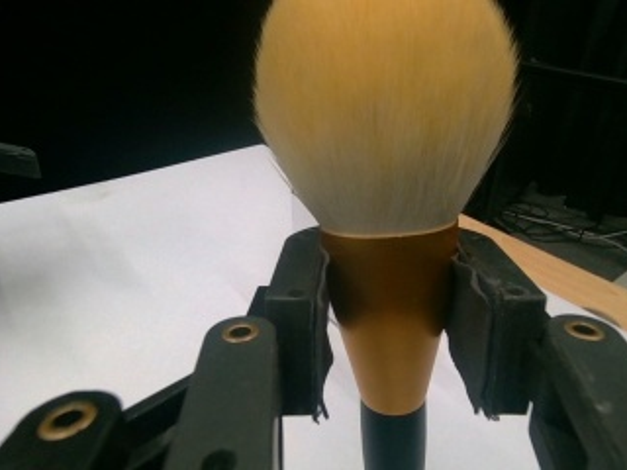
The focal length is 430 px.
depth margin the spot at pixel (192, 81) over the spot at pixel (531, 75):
0.175 meters
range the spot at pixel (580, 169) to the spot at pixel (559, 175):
0.104 meters
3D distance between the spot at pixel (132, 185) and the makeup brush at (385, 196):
0.581 meters
